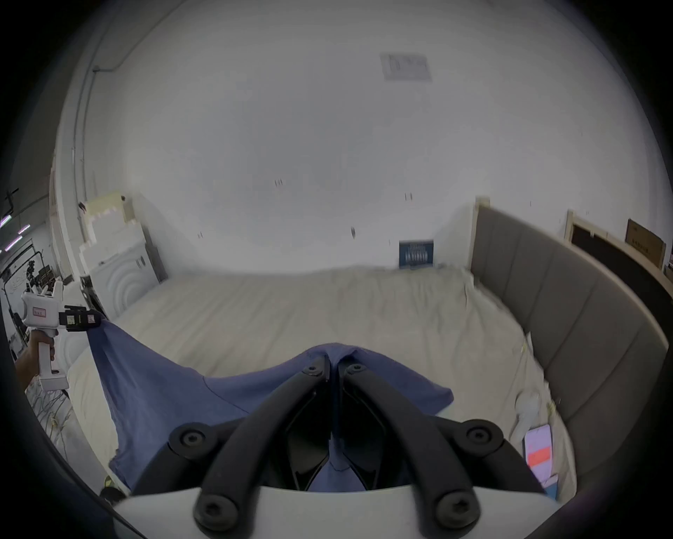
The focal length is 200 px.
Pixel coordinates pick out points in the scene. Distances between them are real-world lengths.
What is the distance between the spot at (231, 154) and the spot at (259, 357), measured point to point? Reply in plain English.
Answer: The actual distance between the spot at (231, 154) and the spot at (259, 357) is close to 98.0 cm.
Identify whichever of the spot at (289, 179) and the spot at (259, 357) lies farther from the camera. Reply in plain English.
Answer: Between the spot at (259, 357) and the spot at (289, 179), the one that lies farther from the camera is the spot at (289, 179).
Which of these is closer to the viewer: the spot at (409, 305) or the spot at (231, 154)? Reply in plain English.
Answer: Between the spot at (409, 305) and the spot at (231, 154), the one that comes first in depth is the spot at (409, 305).
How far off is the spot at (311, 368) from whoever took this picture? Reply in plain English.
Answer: The spot at (311, 368) has a depth from the camera of 9.0 cm.
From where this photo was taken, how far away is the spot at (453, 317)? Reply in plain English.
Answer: The spot at (453, 317) appears at a camera distance of 55.6 cm.
